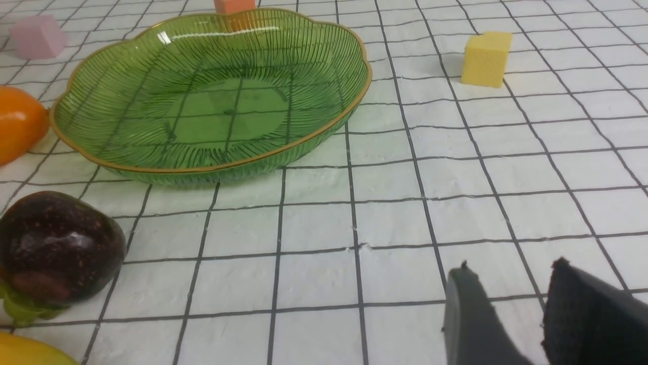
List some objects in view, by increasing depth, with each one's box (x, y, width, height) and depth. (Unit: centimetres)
dark purple eggplant: [0, 191, 126, 115], 23.1 cm
orange fruit: [0, 86, 49, 80], 34.9 cm
yellow block: [461, 32, 51, 56], 38.9 cm
green glass plate: [50, 9, 322, 176], 41.7 cm
pink block: [10, 15, 57, 44], 48.3 cm

